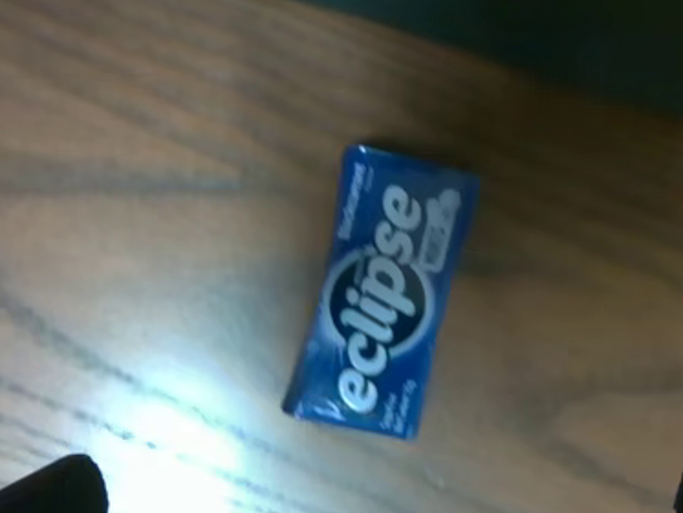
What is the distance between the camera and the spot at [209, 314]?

The camera sees the spot at [209, 314] at a depth of 7.3 inches.

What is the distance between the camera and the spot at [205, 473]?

The camera sees the spot at [205, 473] at a depth of 7.3 inches.

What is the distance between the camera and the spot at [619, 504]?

The camera sees the spot at [619, 504] at a depth of 7.2 inches.

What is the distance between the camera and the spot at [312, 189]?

The camera sees the spot at [312, 189] at a depth of 7.3 inches.

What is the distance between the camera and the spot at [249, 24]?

The camera sees the spot at [249, 24] at a depth of 7.4 inches.

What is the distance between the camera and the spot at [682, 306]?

The camera sees the spot at [682, 306] at a depth of 7.2 inches.

